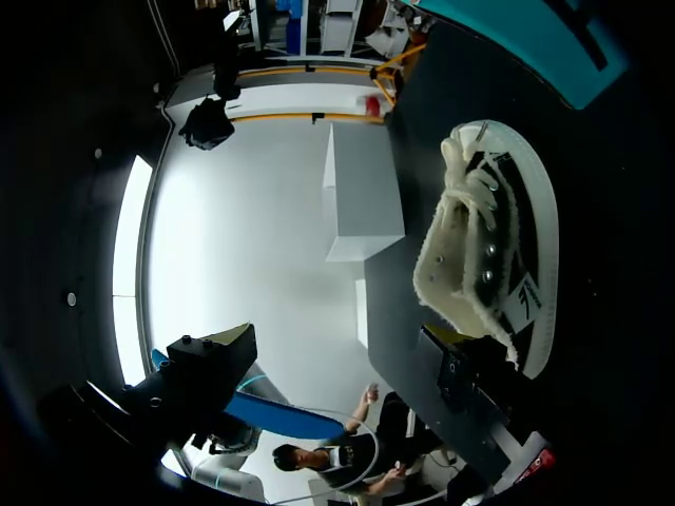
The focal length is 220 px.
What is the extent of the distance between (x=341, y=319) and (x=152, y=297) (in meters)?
1.710

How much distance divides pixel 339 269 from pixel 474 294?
5.113ft

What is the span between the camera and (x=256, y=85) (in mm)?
1606

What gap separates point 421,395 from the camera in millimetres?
346

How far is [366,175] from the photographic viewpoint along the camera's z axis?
0.460 meters

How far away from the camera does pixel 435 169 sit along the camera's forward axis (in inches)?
12.34

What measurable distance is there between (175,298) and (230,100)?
1.792 m

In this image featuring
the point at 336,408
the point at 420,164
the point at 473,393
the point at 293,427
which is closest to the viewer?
the point at 473,393

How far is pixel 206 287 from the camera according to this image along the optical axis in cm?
153.6

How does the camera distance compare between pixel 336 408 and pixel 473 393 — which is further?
pixel 336 408

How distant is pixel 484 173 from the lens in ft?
0.448

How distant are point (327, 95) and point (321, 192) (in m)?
1.096

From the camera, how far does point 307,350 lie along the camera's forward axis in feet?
5.061

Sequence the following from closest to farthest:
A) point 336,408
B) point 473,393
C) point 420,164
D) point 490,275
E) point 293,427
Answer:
point 473,393, point 490,275, point 293,427, point 420,164, point 336,408

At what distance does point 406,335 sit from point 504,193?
15.20 inches

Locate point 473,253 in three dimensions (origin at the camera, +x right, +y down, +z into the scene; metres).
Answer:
(0.084, 0.002, 0.122)

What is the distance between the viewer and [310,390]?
1489 mm

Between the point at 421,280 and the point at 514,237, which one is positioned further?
the point at 421,280

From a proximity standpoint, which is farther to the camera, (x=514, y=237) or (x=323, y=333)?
(x=323, y=333)

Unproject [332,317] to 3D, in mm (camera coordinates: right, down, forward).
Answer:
(-47, 498, 1603)

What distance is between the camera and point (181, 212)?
5.266ft

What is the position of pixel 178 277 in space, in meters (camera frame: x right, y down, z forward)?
(-1.349, 0.229, 1.517)

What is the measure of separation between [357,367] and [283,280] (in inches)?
34.65
